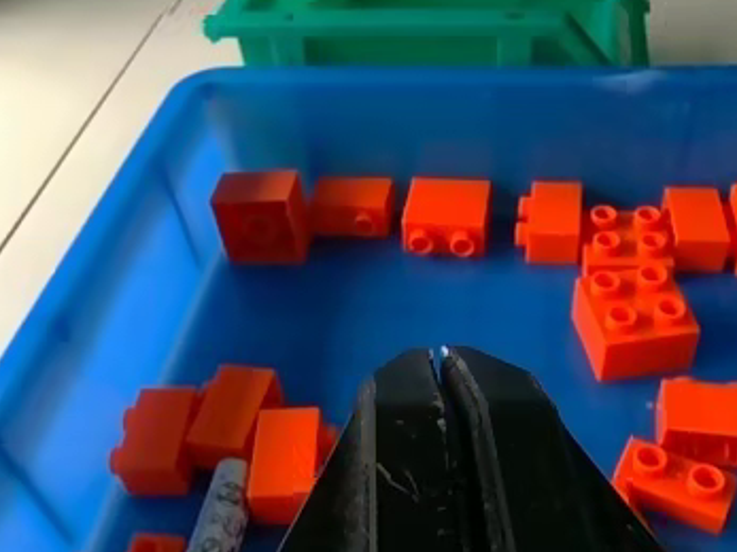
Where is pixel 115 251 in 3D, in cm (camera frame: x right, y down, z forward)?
(-7.6, -0.7, 25.3)

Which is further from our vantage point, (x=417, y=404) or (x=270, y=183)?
(x=270, y=183)

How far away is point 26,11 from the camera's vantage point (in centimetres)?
53.2

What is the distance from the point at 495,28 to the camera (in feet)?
0.961

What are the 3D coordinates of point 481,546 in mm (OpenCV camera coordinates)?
(9, 21, 64)

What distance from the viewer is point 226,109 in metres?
0.318

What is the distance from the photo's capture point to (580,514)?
63 millimetres

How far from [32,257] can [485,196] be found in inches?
7.22

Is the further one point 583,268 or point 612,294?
point 583,268

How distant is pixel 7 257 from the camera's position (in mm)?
343

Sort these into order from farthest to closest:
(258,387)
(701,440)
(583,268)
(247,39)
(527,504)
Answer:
(247,39) > (583,268) > (258,387) > (701,440) > (527,504)

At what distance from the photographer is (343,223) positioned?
31.4cm

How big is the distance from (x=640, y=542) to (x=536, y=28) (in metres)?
0.252

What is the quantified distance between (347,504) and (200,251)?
247 millimetres

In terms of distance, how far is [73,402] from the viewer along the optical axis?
228mm

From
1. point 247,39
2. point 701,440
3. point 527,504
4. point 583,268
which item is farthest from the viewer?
point 247,39

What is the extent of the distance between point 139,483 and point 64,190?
0.184 metres

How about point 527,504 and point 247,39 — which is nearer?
point 527,504

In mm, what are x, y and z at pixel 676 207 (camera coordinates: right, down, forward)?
(106, -24, 290)

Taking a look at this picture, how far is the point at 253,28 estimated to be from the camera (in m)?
0.313

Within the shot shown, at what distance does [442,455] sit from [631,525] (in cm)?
1.6

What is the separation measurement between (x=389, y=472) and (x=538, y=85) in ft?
0.796

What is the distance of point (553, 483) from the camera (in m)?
0.066
